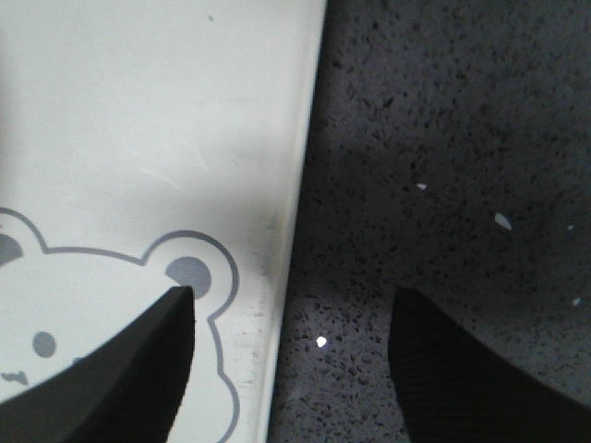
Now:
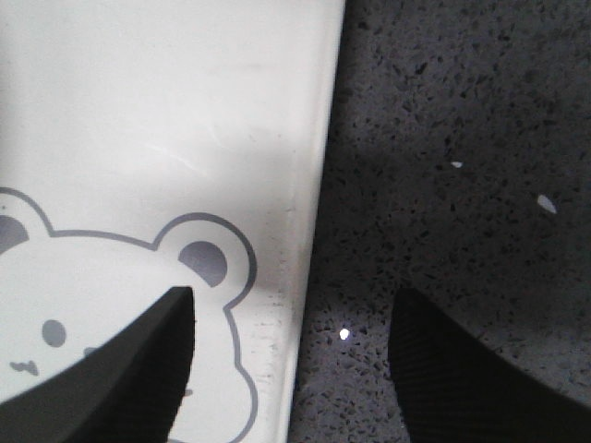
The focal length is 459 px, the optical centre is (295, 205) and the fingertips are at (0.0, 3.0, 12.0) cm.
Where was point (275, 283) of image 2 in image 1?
[256, 295]
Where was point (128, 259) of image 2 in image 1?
[118, 274]
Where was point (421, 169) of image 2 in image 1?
[390, 190]
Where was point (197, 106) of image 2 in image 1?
[186, 133]
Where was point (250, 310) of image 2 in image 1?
[233, 320]
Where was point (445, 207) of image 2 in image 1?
[412, 224]
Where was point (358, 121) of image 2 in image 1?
[333, 147]
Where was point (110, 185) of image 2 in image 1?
[102, 205]
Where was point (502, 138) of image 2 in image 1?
[462, 163]
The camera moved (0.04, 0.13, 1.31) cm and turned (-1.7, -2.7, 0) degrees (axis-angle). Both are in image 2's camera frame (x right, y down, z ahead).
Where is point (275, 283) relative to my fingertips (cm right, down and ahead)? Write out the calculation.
In image 1: (256, 295)
Lens distortion: small
Corrected for the turn = (256, 295) rotated by (1.7, 2.7, 0) degrees = (278, 281)
Disparity in x = 278 - 275 = 3 px, too small to triangulate
Depth by eye ≈ 14.3 cm
Right of the camera = (x - centre x) * depth / focal length = (275 - 295) * 14.3 / 459 = -0.6 cm
Down from the camera = (y - centre y) * depth / focal length = (283 - 205) * 14.3 / 459 = 2.4 cm
Offset = (right, down, depth) - fingertips = (-0.6, 2.4, 14.3) - (0.0, 3.0, 12.0) = (-0.6, -0.6, 2.3) cm
Between the fingers? no
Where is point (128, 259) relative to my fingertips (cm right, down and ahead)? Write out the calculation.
In image 1: (118, 274)
Lens distortion: small
Corrected for the turn = (118, 274) rotated by (1.7, 2.7, 0) degrees = (143, 259)
Disparity in x = 143 - 128 = 15 px
Pixels from centre = 143 - 295 = -152 px
Depth = (focal length * move right - pixels from centre * move ahead) / disparity = (459 * 0.04 - (-152) * 1.31) / 15 = (18.36 - (-199.12)) / 15 = 217.48 / 15 = 14.5 cm
Right of the camera = (x - centre x) * depth / focal length = (128 - 295) * 14.5 / 459 = -5.3 cm
Down from the camera = (y - centre y) * depth / focal length = (259 - 205) * 14.5 / 459 = 1.7 cm
Offset = (right, down, depth) - fingertips = (-5.3, 1.7, 14.5) - (0.0, 3.0, 12.0) = (-5.3, -1.3, 2.5) cm
Between the fingers? no
